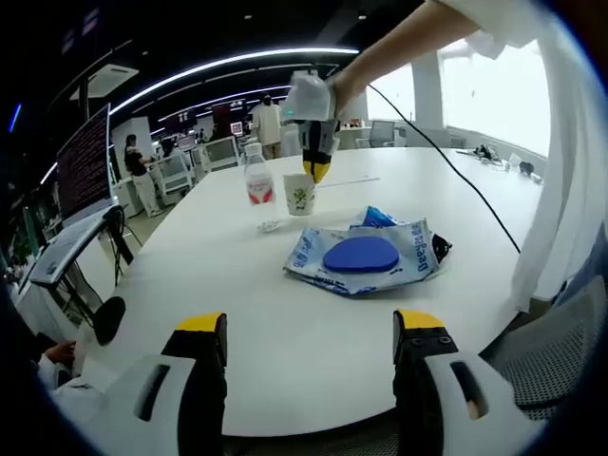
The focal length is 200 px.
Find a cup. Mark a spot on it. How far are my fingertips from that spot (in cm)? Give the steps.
Where the fingertips would meet: pixel (306, 303), depth ≈ 12.4 cm
Cup: pixel (298, 194), depth ≈ 38.9 cm
Forward = object depth - fingertip depth = 38.9 - 12.4 = 26.5 cm
Right of the fingertips ≈ -2.0 cm
Down from the fingertips ≈ -11.2 cm
Total distance = sqrt(forward^2 + right^2 + down^2) = sqrt(26.5^2 + (-2.0)^2 + (-11.2)^2) = 28.8 cm
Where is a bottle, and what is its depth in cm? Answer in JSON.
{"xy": [257, 187], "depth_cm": 36.0}
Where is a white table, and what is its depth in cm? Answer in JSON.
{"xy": [314, 323], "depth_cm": 21.7}
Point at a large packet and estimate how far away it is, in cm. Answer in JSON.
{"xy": [366, 257], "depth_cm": 27.4}
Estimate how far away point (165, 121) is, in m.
2.560
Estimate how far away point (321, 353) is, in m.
0.181
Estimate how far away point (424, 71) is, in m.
2.008
